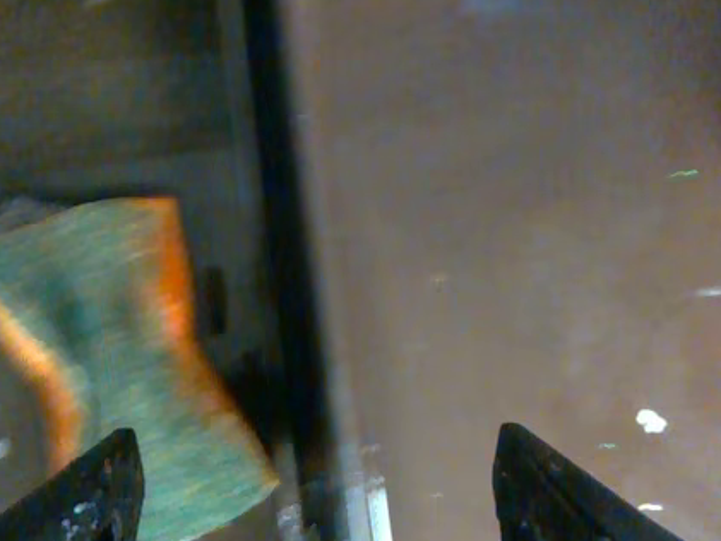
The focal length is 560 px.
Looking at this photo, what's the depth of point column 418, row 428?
It's about 19 cm away.
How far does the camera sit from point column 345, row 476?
Roughly 18 cm from the viewpoint.
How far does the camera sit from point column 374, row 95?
About 19 cm.
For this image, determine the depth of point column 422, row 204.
Close to 19 cm.
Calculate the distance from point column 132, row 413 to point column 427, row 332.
Best guess: 10 cm.
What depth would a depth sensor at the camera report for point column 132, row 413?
Depth: 14 cm.
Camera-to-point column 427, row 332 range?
Estimated at 19 cm.
